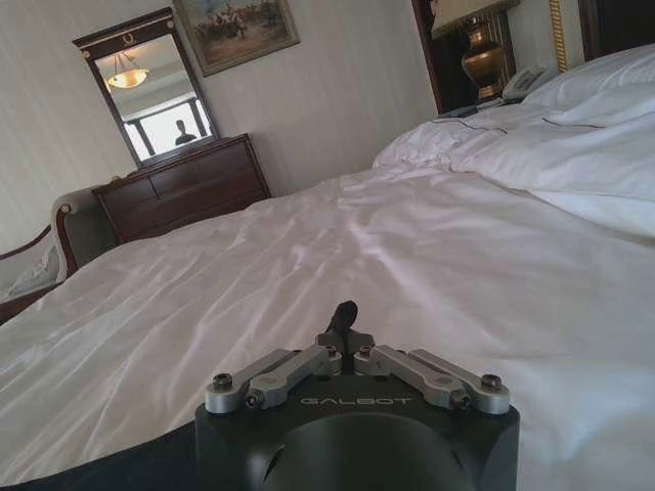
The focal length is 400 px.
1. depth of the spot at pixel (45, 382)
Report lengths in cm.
approximately 55.8 centimeters
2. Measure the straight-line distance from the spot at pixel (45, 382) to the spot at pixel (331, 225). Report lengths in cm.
approximately 57.1 centimeters
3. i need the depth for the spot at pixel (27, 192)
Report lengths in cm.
approximately 318.4 centimeters
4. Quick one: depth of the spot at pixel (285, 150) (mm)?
approximately 3369 millimeters
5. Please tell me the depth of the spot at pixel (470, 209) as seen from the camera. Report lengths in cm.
approximately 63.1 centimeters
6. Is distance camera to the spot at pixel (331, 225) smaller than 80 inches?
yes
